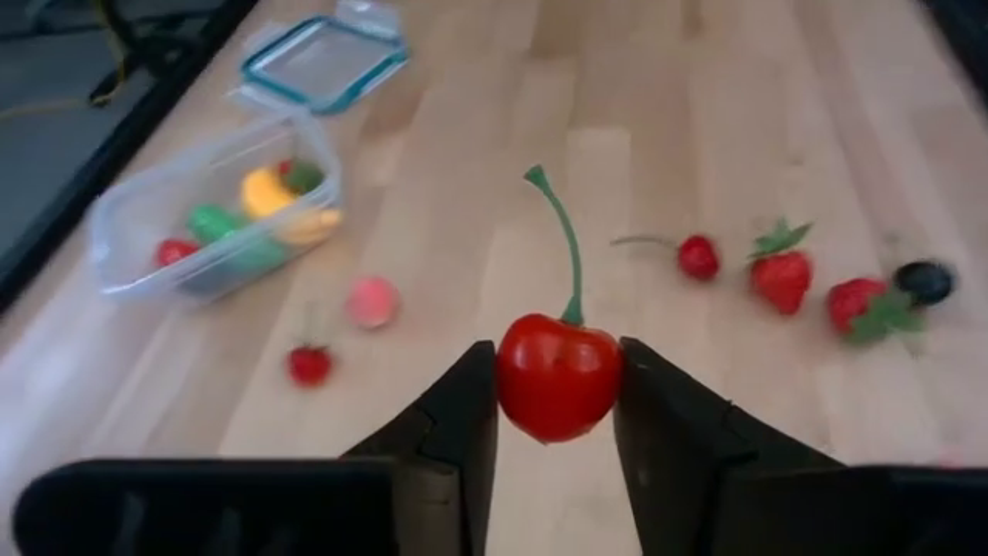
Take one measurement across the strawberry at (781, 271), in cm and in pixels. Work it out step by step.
Real size ≈ 5.4 cm
Endpoints: (781, 220), (781, 312)
Size in pixels = 312 - 220 = 92 px
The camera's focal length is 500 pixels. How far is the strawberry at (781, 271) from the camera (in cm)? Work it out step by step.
Depth = focal length · real size / size in pixels = 500 · 5.4 / 92 = 29.3 cm
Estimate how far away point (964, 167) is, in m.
0.320
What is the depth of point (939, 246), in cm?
29.1
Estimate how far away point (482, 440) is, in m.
0.077
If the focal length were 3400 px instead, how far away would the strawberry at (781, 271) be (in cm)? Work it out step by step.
Depth = focal length · real size / size in pixels = 3400 · 5.4 / 92 = 199.6 cm
